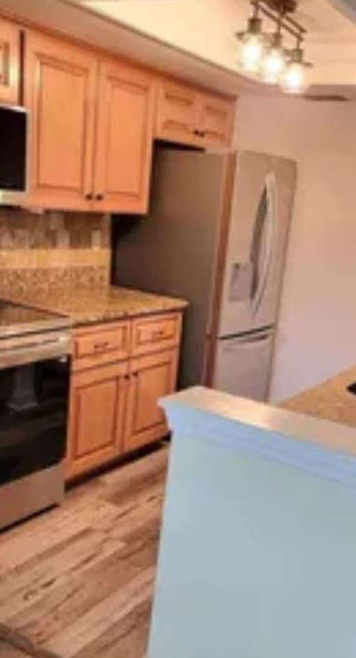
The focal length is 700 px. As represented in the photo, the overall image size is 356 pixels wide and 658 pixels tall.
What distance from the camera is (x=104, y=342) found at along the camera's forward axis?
11.3ft

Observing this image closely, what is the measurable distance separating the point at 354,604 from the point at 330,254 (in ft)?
10.7

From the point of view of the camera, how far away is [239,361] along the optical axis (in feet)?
14.2

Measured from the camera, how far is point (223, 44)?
3.64 m

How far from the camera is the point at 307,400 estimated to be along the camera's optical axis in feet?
6.80

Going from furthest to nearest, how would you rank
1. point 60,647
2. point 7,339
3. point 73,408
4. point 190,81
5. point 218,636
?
point 190,81 > point 73,408 > point 7,339 > point 60,647 > point 218,636

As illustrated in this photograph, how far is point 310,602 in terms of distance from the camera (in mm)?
1504

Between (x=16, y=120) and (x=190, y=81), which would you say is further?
(x=190, y=81)

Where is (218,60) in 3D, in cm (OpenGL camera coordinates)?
(20, 133, -363)

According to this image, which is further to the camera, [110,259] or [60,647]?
[110,259]

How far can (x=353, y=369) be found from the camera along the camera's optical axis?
2.67 metres

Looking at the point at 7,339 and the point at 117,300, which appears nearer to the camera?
the point at 7,339

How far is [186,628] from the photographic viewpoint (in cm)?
171

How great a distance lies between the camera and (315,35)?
3592 mm

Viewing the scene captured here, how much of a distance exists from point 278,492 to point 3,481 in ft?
5.66

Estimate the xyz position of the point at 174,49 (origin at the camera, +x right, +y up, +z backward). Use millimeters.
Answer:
(-14, 1256, -3297)

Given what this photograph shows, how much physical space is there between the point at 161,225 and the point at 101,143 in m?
0.68

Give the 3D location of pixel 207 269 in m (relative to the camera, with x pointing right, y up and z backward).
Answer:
(0.17, 0.33, -3.97)

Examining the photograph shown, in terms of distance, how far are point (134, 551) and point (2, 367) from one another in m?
0.96

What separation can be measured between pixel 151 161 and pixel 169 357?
109 cm

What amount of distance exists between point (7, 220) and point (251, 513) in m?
2.41

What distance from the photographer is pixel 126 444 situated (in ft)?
12.4

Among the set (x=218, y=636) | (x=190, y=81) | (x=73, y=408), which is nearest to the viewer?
(x=218, y=636)
